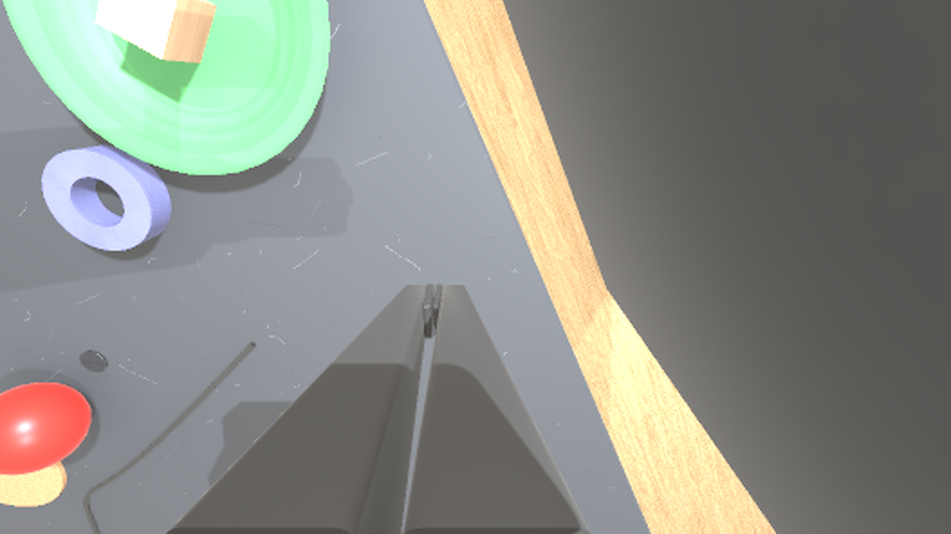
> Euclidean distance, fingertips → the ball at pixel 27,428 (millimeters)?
352 mm
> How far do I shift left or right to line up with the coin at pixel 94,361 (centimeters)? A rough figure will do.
Left: 29 cm
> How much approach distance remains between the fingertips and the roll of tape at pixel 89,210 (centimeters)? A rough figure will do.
14 cm
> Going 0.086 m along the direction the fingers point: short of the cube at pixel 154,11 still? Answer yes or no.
Yes
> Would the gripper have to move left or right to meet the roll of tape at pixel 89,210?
Left
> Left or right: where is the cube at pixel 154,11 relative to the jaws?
Left
